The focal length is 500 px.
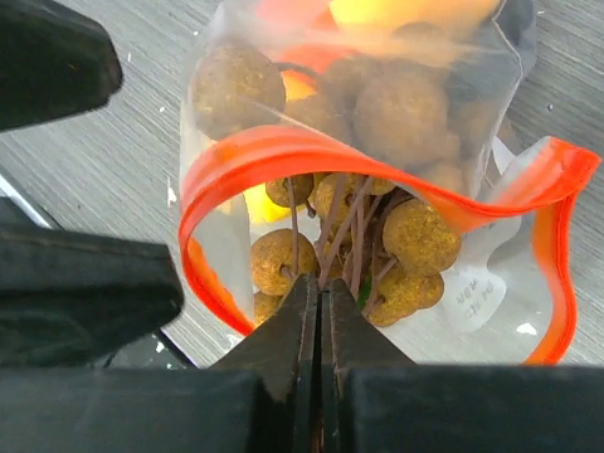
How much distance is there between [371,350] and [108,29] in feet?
1.387

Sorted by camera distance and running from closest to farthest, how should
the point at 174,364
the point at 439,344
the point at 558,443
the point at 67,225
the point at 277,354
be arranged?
the point at 558,443 → the point at 277,354 → the point at 439,344 → the point at 174,364 → the point at 67,225

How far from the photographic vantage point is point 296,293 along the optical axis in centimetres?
12.6

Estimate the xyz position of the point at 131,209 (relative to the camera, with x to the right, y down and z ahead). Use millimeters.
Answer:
(-144, -14, 425)

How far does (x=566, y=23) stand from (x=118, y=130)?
34.4 cm

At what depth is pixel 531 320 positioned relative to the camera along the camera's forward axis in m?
0.287

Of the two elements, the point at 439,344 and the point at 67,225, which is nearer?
the point at 439,344

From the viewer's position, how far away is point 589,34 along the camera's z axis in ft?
0.871

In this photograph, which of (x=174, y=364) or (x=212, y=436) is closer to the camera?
(x=212, y=436)

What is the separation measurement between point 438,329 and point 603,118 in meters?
0.157

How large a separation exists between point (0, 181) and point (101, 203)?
5.41 inches

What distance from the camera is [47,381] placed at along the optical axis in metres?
0.035

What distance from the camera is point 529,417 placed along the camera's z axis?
0.032 meters

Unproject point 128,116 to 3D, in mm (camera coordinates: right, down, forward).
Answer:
(-144, -92, 421)

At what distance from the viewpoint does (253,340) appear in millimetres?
95

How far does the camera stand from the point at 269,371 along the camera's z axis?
0.258ft

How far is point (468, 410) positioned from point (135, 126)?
42.5 cm

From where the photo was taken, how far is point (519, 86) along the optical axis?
282 mm

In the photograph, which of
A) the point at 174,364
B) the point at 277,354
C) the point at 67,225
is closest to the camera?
the point at 277,354

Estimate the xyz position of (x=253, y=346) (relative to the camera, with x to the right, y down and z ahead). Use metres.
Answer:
(-0.009, 0.022, 0.091)

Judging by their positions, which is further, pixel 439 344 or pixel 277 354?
pixel 439 344

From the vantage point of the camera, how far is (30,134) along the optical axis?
47.8cm
